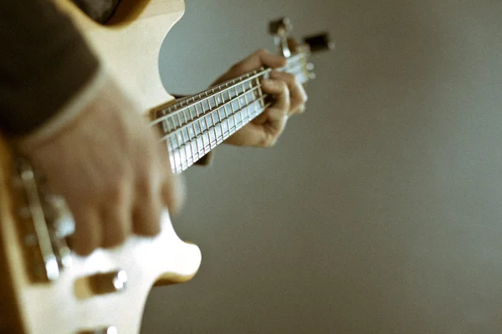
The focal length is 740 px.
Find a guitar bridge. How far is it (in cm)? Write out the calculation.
Pixel: (42, 225)
Opposite edges: (25, 159), (53, 280)
Size in the image = √((53 - 25)² + (280 - 159)²) = 124 px
Physical size ≈ 8.2 cm
Depth = focal length × physical size / size in the image = 740 × 8.2 / 124 = 48.9 cm
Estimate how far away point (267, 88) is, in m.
0.86
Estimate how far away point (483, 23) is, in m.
1.30
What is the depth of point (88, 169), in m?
0.45
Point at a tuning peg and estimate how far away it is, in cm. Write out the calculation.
Pixel: (281, 35)
Opposite edges: (279, 18), (284, 56)
Size in the image = √((284 - 279)² + (56 - 18)²) = 38 px
Physical size ≈ 4.9 cm
Depth = focal length × physical size / size in the image = 740 × 4.9 / 38 = 95.4 cm
